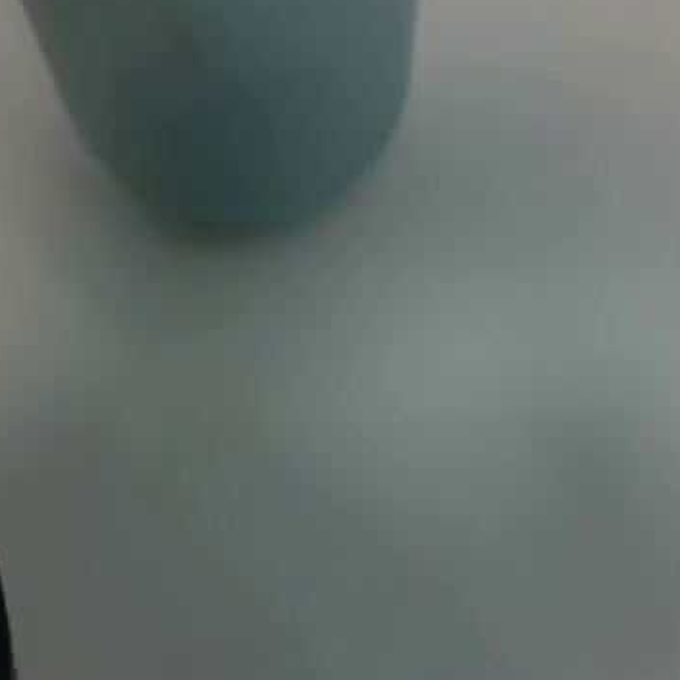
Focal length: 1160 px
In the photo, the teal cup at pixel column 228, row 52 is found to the left of the gripper.
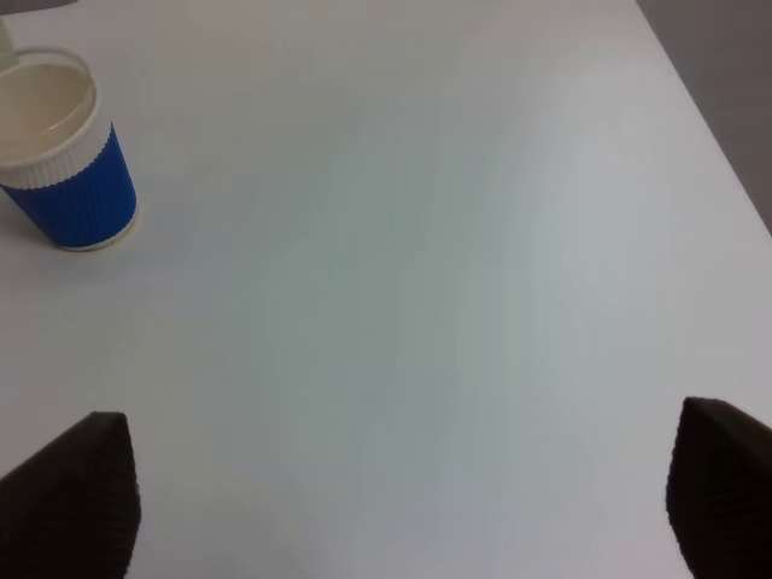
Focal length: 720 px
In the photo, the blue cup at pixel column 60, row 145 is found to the left of the gripper.
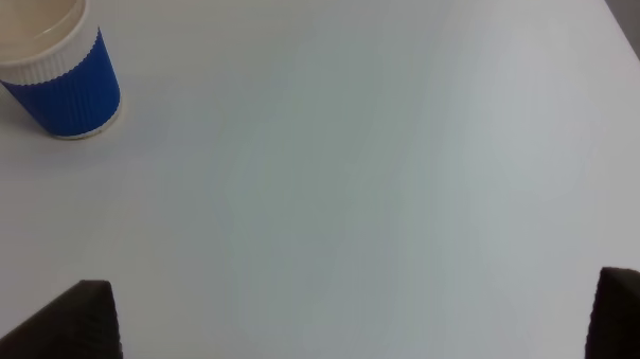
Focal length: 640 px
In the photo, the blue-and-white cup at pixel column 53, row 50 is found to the left of the gripper.
